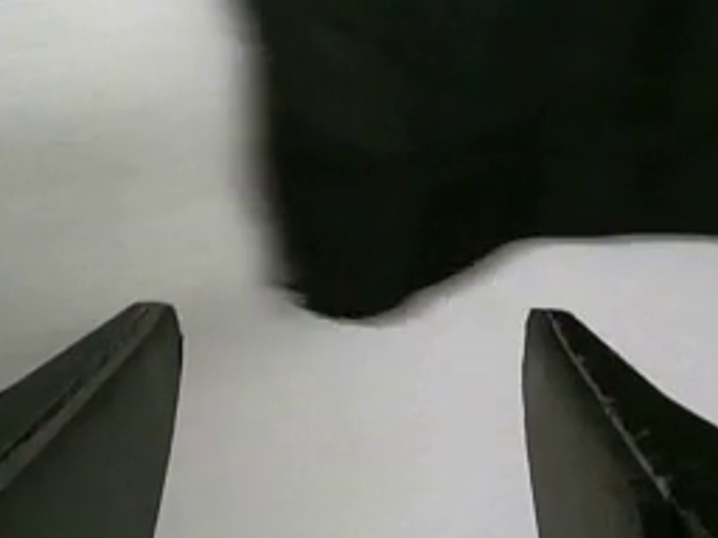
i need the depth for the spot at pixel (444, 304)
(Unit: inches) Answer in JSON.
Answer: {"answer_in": 11.4}
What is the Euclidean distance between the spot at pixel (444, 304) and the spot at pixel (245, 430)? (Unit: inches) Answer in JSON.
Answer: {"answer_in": 2.4}
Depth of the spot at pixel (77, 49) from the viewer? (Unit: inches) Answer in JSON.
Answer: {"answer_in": 9.2}
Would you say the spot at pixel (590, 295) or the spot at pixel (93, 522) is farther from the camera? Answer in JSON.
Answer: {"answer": "spot at pixel (590, 295)"}
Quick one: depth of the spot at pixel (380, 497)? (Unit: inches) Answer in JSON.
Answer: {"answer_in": 12.0}
